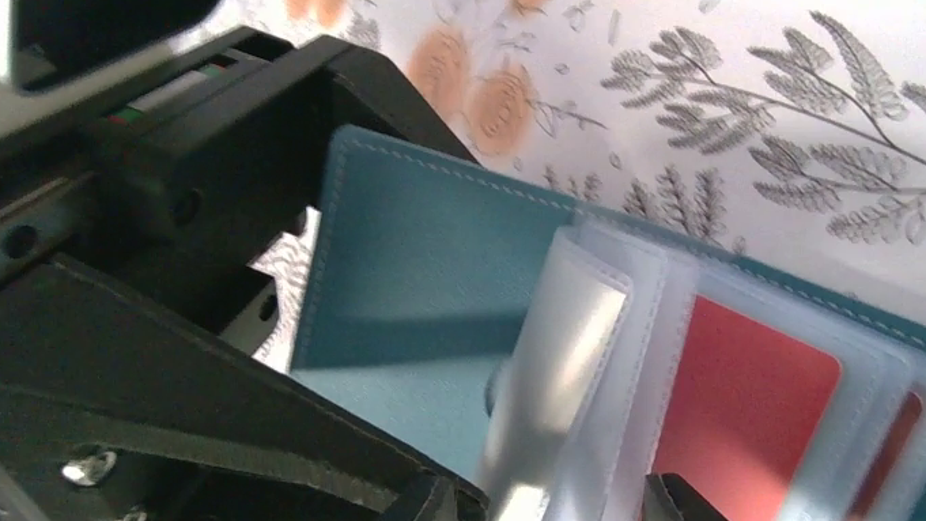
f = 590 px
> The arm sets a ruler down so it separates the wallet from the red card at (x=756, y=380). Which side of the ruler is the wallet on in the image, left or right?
left
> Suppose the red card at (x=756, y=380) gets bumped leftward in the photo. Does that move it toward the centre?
yes
